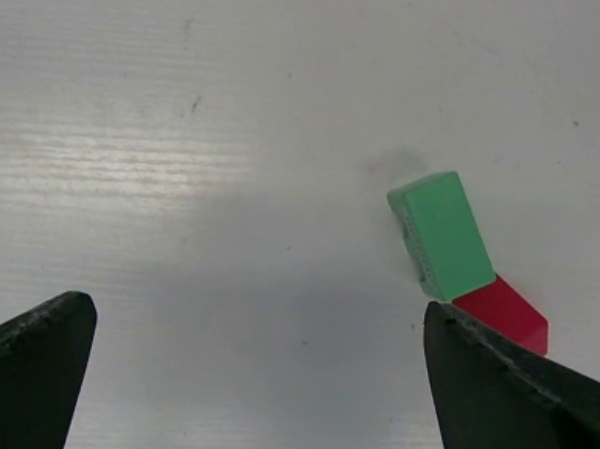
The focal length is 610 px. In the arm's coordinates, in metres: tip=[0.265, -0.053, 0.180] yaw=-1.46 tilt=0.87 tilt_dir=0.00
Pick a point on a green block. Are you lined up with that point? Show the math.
Green block: at (443, 241)
Spot straight below the gripper: (229, 269)
Error right in the picture: about 0.103 m
Error up in the picture: about 0.016 m
Picture right, in the arm's axes = (cos(yaw), sin(yaw)) = (cos(-1.46), sin(-1.46)) = (0.111, -0.994)
Picture up, in the arm's axes = (-sin(yaw), cos(yaw)) = (0.994, 0.111)
Move = error right * picture right + error up * picture up = 0.103 * (0.111, -0.994) + 0.016 * (0.994, 0.111) = (0.027, -0.101) m
New position = tip + move = (0.265, -0.053) + (0.027, -0.101) = (0.292, -0.154) m
Length of the move = sqrt(0.027^2 + (-0.101)^2) = 0.105 m
Lined up (within 0.02 m)? 0.105 >= 0.02, so no
